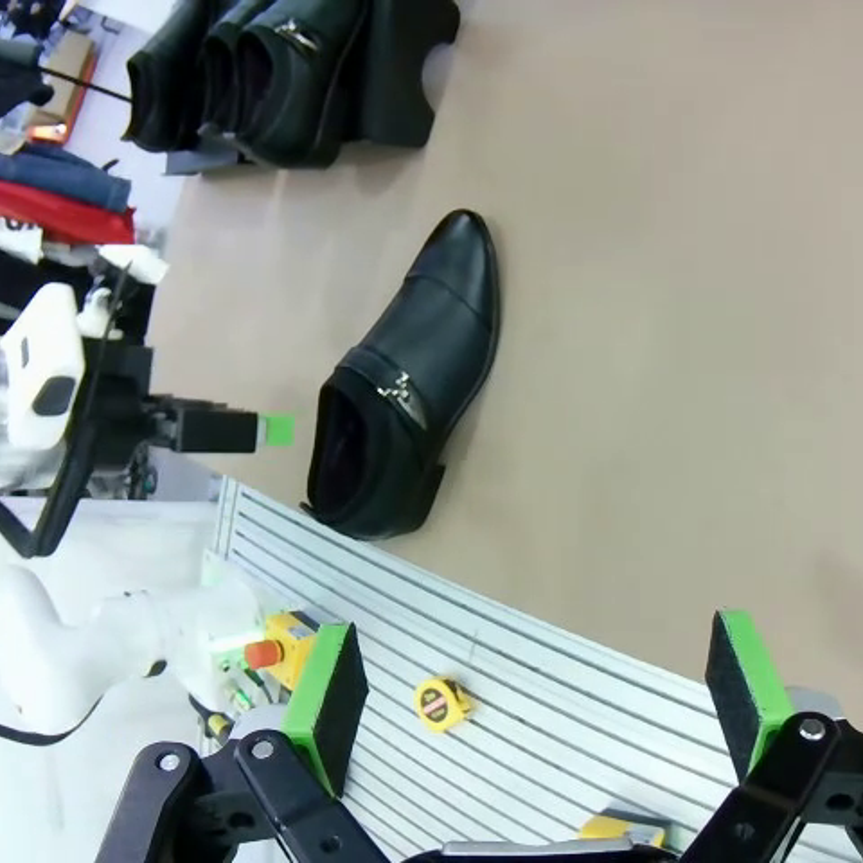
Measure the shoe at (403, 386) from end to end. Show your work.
Actual size ≈ 26.6 cm
Opposite edges: (341, 530), (477, 215)
Size in pixels = √((477 - 341)² + (530 - 215)²) = 343 px
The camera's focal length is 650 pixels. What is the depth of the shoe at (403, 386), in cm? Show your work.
Distance from the camera = focal length · actual size / size in pixels = 650 · 26.6 / 343 = 50.4 cm
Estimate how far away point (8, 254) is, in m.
1.165
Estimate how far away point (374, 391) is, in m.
0.462
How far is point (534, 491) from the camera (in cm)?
48.4
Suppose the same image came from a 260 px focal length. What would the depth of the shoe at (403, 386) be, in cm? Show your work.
Distance from the camera = focal length · actual size / size in pixels = 260 · 26.6 / 343 = 20.2 cm
